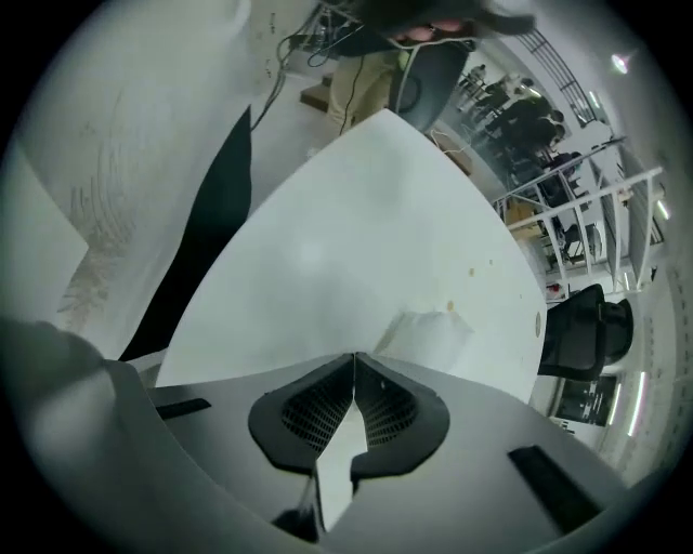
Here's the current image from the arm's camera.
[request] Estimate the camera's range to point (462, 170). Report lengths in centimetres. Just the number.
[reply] 136.2
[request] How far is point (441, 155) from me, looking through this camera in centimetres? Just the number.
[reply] 18.1
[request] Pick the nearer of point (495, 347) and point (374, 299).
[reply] point (374, 299)
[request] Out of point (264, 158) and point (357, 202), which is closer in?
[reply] point (357, 202)
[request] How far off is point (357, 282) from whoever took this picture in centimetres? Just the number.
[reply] 10.9
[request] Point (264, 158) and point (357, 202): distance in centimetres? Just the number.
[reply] 123.7
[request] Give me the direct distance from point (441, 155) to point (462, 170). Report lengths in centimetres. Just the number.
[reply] 183.4
